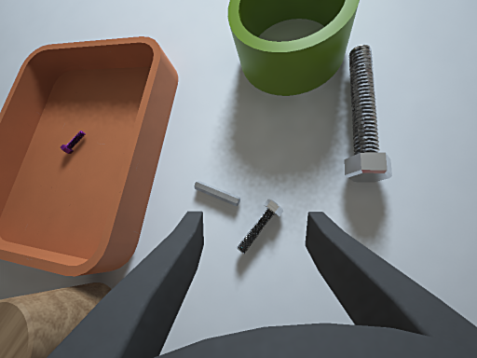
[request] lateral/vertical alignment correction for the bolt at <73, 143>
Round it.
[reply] left by 17 cm and up by 4 cm
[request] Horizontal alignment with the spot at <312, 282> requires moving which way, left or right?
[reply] right
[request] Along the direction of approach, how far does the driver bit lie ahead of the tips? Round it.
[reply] 5 cm
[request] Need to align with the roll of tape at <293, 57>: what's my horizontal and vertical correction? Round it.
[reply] right by 3 cm and up by 10 cm
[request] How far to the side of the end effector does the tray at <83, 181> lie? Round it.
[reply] left by 16 cm
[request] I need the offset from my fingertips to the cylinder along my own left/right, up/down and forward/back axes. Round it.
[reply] left by 12 cm, down by 5 cm and back by 1 cm
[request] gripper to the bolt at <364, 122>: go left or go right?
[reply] right
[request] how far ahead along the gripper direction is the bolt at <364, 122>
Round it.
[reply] 4 cm
